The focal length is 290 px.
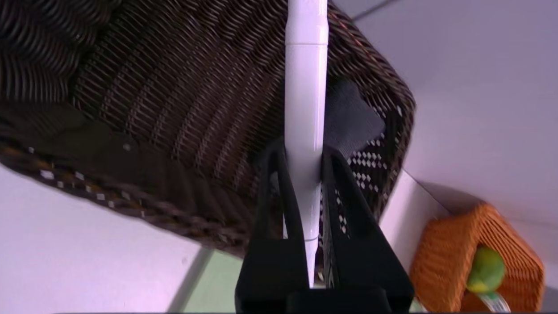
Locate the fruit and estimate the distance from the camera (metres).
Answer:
[485, 269], 0.455 metres

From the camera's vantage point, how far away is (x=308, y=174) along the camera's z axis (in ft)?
0.42

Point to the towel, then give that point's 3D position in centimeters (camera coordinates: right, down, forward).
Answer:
(352, 117), at (6.7, -3.5, 26.1)

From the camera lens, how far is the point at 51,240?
21.7 cm

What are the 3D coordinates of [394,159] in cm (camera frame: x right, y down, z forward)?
(10.8, 0.3, 26.9)

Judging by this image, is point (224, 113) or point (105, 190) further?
point (224, 113)

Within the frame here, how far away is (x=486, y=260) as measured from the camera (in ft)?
1.51

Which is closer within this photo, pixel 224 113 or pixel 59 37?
pixel 59 37

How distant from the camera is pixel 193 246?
27.5cm

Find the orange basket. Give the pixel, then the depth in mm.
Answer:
(450, 260), 394 mm

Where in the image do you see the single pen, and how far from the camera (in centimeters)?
(305, 108), 12.1 centimeters

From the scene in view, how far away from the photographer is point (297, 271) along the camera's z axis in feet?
0.25

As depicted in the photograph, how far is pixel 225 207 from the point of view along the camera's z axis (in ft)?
0.74

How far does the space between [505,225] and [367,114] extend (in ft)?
1.17

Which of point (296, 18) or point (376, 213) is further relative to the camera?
point (376, 213)

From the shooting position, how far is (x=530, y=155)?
0.946 feet

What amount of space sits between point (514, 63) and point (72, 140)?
0.31 meters

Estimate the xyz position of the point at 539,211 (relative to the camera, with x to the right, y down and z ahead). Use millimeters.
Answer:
(345, 72, 376)

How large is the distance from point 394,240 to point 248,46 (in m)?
0.35

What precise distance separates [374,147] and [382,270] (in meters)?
0.23

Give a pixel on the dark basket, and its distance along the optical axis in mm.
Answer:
[151, 108], 248 mm

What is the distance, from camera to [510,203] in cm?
39.0
